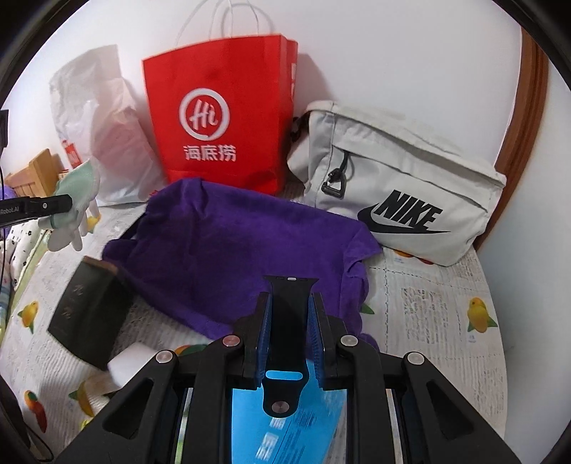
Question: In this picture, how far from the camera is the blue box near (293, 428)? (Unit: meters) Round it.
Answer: 0.11

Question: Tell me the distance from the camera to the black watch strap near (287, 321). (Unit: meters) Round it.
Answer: 0.11

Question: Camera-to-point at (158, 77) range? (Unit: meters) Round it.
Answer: 0.22

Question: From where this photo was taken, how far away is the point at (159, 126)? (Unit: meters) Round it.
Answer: 0.29

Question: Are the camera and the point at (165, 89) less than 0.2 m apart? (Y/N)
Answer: N.

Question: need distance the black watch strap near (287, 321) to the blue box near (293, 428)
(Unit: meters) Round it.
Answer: 0.09

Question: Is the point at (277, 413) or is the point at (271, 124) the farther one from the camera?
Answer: point at (271, 124)

